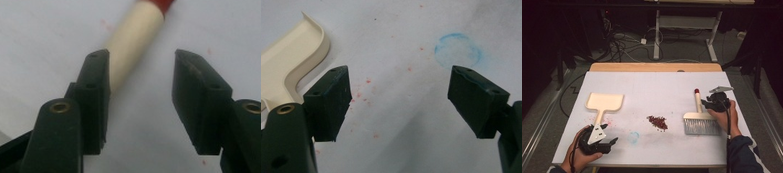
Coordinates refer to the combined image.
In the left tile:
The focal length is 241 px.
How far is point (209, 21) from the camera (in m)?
0.176
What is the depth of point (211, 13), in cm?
18.0
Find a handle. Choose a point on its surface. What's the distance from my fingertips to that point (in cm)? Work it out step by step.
Where the fingertips would meet: at (141, 80), depth: about 11.2 cm
Handle: at (135, 38), depth: about 14.5 cm
Ahead = object depth - fingertip depth = 14.5 - 11.2 = 3.3 cm
Right of the fingertips: about -0.1 cm
Down from the fingertips: about -2.3 cm
Total distance = sqrt(ahead^2 + right^2 + down^2) = sqrt(3.3^2 + (-0.1)^2 + (-2.3)^2) = 4.0 cm
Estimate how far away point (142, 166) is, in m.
0.127
